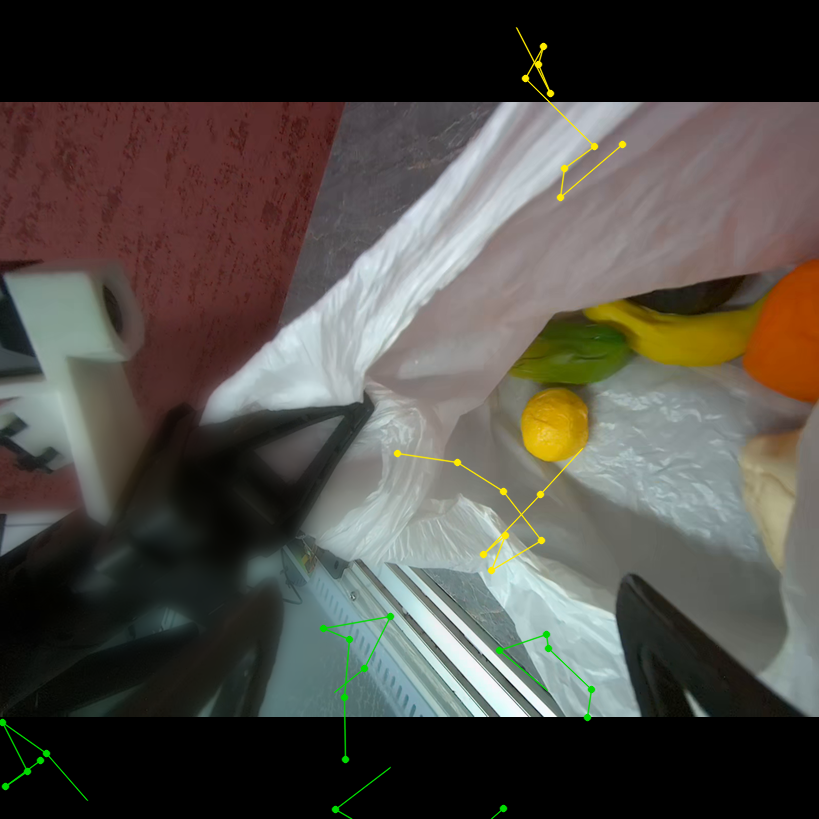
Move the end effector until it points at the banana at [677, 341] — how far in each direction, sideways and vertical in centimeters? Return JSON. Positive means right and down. {"right_cm": 15.6, "down_cm": -1.9}
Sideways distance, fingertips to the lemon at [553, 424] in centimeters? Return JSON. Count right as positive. {"right_cm": 8.1}
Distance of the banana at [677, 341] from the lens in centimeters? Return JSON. {"answer_cm": 23.5}
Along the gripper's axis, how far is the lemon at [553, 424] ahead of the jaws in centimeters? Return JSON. {"answer_cm": 16.6}
